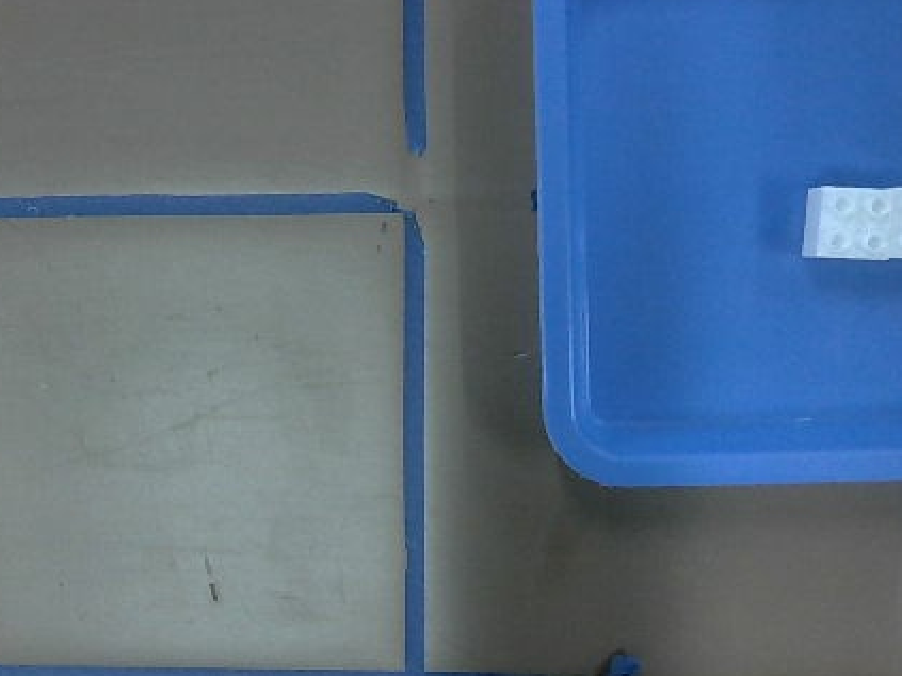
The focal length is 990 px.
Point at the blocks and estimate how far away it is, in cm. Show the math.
Pixel: (888, 220)
Opposite edges: (884, 188), (884, 261)
Span in pixels = 261 - 188 = 73 px
Physical span ~ 3.2 cm
Distance from the camera = focal length * physical span / span in pixels = 990 * 3.2 / 73 = 43.4 cm
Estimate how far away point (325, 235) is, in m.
0.481
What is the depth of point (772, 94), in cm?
45.9
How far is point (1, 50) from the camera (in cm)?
48.1
